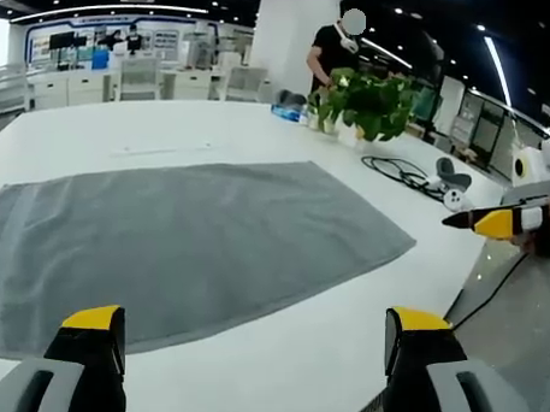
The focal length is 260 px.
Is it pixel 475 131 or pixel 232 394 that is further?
pixel 475 131

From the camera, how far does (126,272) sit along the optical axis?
0.788ft

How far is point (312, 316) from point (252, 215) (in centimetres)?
18.6

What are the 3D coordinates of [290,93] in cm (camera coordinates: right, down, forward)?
(7.2, -49.9, 105.9)

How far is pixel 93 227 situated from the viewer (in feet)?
0.920

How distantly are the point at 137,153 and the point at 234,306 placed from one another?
41.8cm

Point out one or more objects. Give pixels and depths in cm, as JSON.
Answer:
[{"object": "table", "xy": [250, 384], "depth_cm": 17.7}, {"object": "towel", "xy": [172, 246], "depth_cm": 29.5}]

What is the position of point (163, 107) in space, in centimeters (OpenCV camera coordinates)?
(-43.4, -37.9, 87.2)

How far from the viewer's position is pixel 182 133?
650 millimetres

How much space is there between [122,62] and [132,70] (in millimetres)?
174

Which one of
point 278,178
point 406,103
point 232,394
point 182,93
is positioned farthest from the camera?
point 182,93

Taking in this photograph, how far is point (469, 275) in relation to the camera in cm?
36.4

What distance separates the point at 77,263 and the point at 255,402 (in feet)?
0.786

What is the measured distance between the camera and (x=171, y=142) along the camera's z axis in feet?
1.895

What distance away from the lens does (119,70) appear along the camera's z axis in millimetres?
2095

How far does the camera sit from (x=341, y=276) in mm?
315

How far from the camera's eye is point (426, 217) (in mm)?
528

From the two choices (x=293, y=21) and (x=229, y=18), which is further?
(x=229, y=18)
